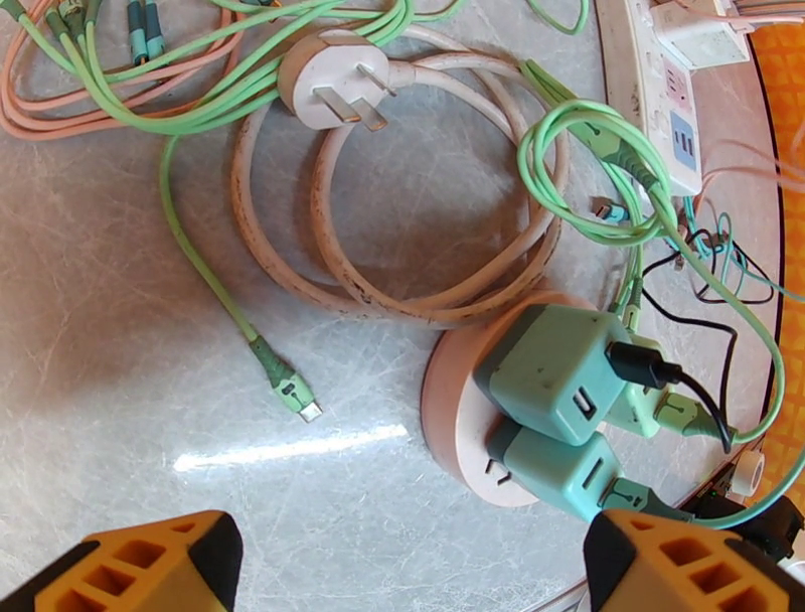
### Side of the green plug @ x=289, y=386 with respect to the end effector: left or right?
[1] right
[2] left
2

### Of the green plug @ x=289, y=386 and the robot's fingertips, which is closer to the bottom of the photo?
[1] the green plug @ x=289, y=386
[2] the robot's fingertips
2

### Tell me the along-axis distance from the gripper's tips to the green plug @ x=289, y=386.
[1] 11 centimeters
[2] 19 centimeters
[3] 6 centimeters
3

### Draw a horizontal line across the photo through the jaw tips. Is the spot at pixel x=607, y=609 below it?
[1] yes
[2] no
1

